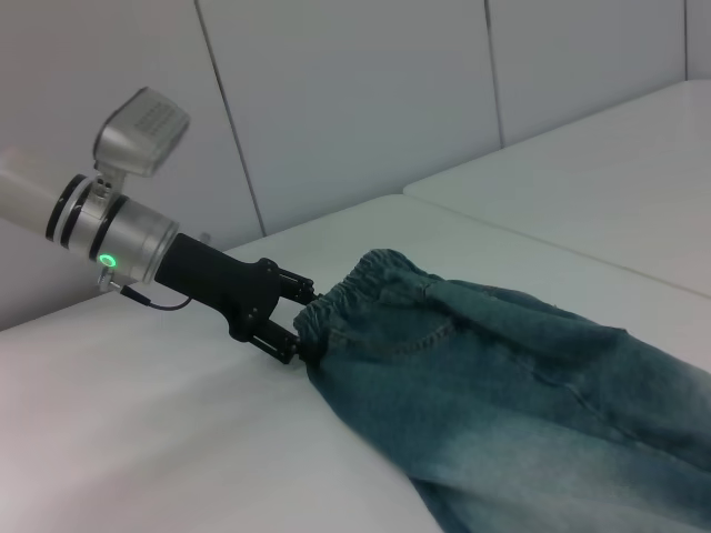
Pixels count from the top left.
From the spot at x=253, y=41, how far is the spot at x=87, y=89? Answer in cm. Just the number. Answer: 19.0
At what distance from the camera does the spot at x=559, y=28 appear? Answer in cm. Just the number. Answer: 94.8
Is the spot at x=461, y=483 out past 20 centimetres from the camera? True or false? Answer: true
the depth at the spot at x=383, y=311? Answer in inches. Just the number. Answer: 21.7
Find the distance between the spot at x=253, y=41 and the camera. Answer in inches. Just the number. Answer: 30.6
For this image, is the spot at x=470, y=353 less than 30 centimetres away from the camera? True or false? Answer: false
